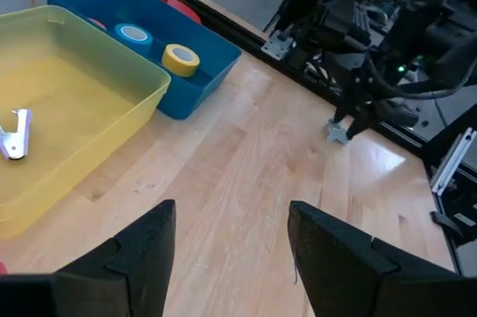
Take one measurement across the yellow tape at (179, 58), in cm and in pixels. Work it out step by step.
Physical size ≈ 5.9 cm
Edges: (164, 52), (196, 68)
Size in pixels = sqrt((196 - 164)^2 + (68 - 52)^2) = 36 px
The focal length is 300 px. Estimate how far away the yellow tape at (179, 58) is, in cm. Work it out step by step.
Depth = focal length * physical size / size in pixels = 300 * 5.9 / 36 = 49.2 cm
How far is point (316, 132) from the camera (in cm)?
56.5
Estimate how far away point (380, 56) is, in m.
0.458
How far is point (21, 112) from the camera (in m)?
0.307
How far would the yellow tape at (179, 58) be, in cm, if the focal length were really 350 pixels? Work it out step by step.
Depth = focal length * physical size / size in pixels = 350 * 5.9 / 36 = 57.4 cm
